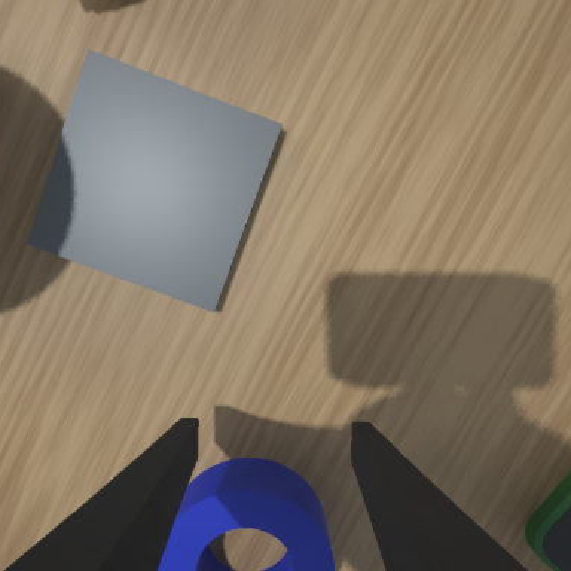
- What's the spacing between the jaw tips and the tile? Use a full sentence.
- The straight-line distance between the gripper tips and the tile is 9.0 centimetres.
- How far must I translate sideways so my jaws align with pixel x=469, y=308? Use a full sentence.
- Centering the tool tip on pixel x=469, y=308 calls for a sideways translation of 6.8 centimetres to the right.
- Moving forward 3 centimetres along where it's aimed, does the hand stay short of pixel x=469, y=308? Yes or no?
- no
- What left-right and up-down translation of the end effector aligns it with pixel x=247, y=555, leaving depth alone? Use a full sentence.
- You point straight at pixel x=247, y=555 after moving 1.0 centimetres to the left and 5.4 centimetres down.
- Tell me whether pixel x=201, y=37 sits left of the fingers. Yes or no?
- yes
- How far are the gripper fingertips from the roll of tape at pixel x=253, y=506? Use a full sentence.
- The distance from the fingertips to the roll of tape is 2.3 centimetres.
